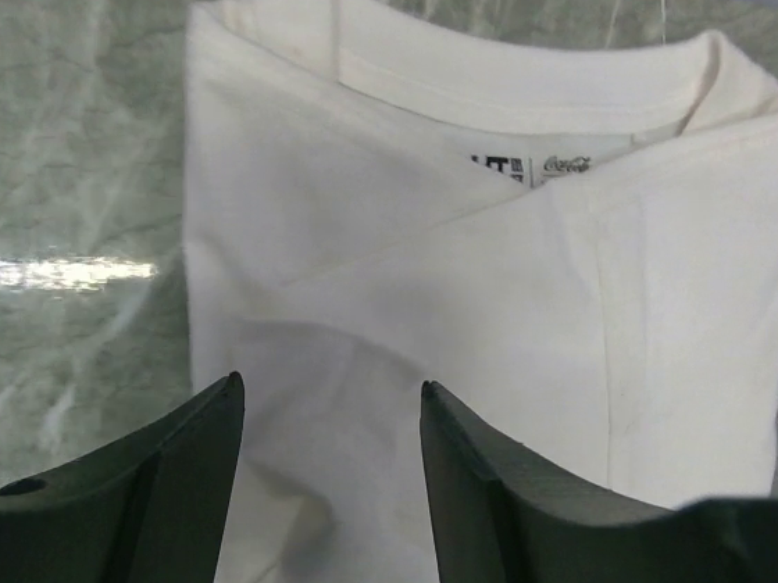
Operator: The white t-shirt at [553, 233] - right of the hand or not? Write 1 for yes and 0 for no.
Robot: 1
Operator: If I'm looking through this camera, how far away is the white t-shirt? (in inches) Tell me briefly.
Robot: 7.8 inches.
